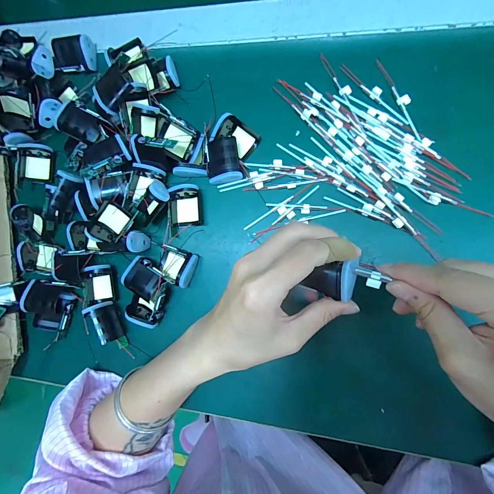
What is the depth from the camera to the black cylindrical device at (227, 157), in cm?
29.6
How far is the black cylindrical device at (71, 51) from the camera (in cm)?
34.6
